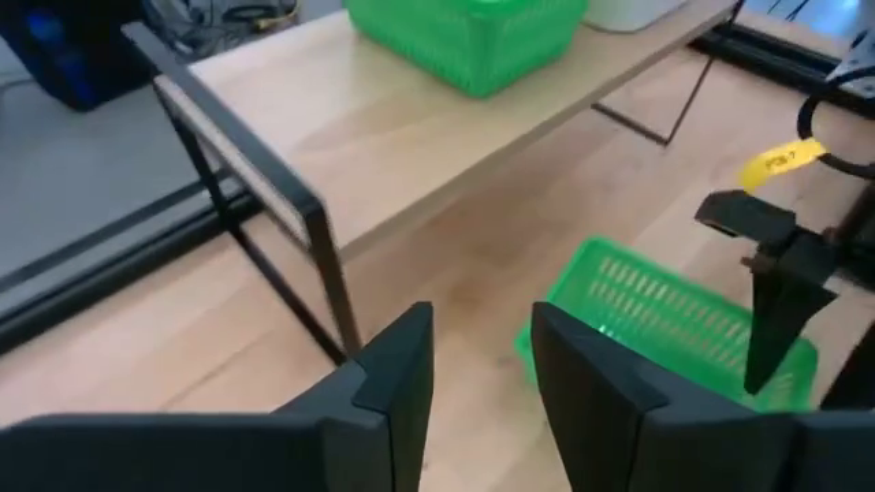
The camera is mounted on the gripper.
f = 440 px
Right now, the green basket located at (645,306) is two hundred fifty-three millimetres from the gripper tips.
